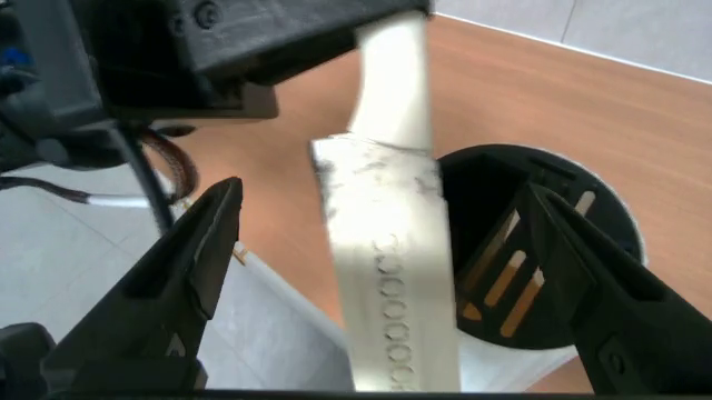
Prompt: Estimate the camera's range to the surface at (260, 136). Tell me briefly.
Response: Approximately 65.1 cm.

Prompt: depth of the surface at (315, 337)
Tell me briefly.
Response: Roughly 124.0 cm from the viewpoint.

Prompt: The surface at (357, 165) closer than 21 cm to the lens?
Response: Yes

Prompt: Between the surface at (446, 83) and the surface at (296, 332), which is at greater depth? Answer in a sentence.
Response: The surface at (296, 332) is more distant.

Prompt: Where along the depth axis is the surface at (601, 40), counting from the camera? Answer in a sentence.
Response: The surface at (601, 40) sits about 58.1 cm away.

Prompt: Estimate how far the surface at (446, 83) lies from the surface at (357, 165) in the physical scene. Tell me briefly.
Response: 59.7 cm

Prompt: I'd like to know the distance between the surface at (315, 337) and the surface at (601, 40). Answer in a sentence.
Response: It's about 111.6 cm.

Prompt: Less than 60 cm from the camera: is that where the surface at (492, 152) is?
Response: Yes

